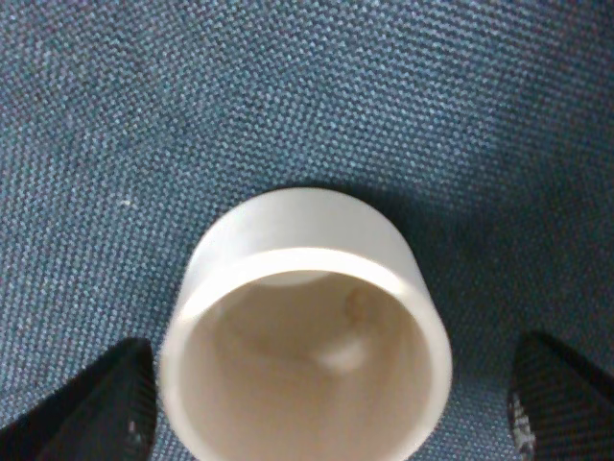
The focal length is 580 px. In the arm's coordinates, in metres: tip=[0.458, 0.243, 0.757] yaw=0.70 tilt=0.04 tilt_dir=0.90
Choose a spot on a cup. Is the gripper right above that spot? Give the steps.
Cup: at (305, 350)
Spot straight below the gripper: (322, 326)
Offset right in the picture ≈ -0.004 m
Offset up in the picture ≈ -0.006 m
Picture right, in the arm's axes = (cos(yaw), sin(yaw)) = (cos(0.70), sin(0.70)) = (0.765, 0.644)
Picture up, in the arm's axes = (-sin(yaw), cos(yaw)) = (-0.644, 0.765)
Move = offset right × picture right + offset up × picture up = -0.004 × (0.765, 0.644) + (-0.006) × (-0.644, 0.765) = (0.001, -0.007) m
New position = tip + move = (0.458, 0.243) + (0.001, -0.007) = (0.459, 0.236) m
Length of the move = √(0.001² + (-0.007)²) = 0.007 m
Lined up (within 0.02 m)? 0.007 < 0.02, so yes
